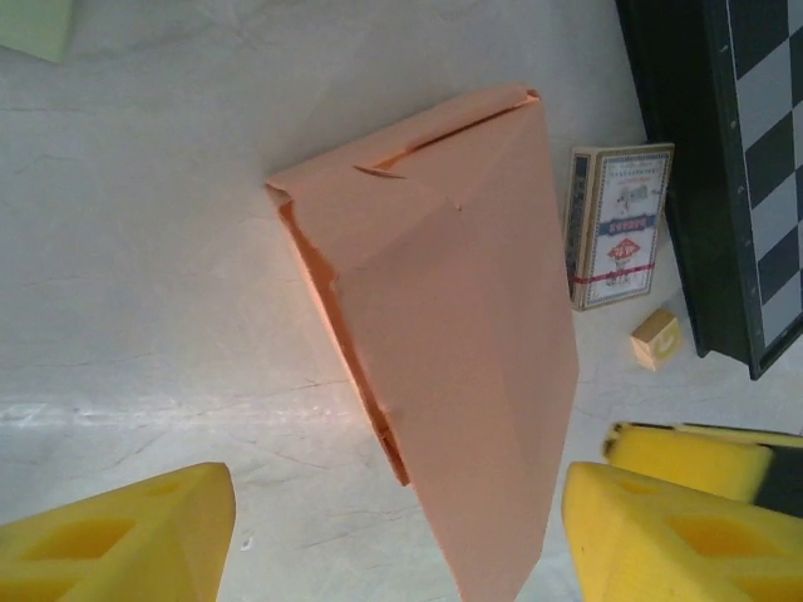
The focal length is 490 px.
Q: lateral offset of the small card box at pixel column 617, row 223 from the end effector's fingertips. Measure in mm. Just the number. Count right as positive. +121
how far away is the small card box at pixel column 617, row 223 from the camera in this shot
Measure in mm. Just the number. 266
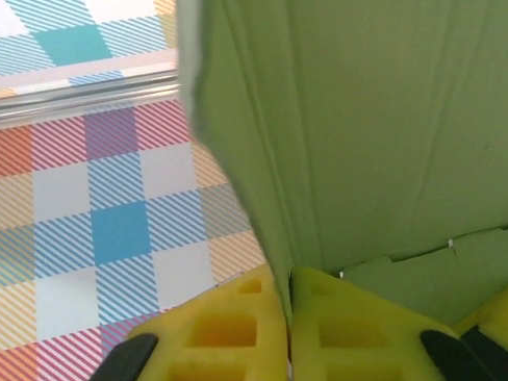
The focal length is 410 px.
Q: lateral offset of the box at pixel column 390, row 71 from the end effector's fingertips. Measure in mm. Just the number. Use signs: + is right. +22
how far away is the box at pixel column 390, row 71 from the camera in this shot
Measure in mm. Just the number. 87
